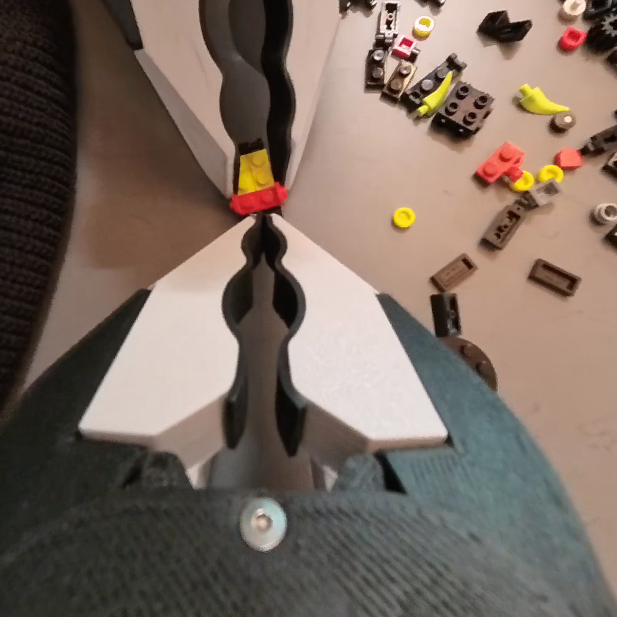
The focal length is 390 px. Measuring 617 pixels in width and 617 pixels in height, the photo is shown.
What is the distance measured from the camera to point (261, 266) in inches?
6.34

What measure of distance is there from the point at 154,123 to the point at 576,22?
185 mm

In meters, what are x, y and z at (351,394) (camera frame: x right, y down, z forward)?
(0.007, 0.015, 0.075)

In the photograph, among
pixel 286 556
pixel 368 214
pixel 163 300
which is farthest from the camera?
pixel 368 214

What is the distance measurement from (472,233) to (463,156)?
0.032 meters

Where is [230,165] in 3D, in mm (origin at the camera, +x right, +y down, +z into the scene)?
(-29, -52, 134)

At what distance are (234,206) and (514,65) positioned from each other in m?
0.131

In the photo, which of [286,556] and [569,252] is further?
[569,252]

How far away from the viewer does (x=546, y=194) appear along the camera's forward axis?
15.9 cm

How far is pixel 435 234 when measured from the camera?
16.2cm

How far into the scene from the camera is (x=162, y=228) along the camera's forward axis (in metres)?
0.161

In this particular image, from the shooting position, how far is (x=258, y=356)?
0.529ft

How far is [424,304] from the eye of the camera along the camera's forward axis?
0.162m

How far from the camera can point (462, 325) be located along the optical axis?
16.2cm

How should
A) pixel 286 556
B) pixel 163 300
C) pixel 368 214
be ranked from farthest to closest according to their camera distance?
pixel 368 214 → pixel 163 300 → pixel 286 556

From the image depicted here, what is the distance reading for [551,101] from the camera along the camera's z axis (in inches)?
6.36

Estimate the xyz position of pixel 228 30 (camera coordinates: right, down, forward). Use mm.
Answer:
(-37, -127, 160)

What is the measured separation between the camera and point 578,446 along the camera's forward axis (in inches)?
6.39

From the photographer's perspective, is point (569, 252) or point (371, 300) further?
point (569, 252)

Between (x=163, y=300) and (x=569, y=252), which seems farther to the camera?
(x=569, y=252)

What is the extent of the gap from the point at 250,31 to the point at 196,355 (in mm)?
135

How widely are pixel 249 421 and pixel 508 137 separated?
0.155 m

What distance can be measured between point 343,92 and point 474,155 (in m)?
0.061
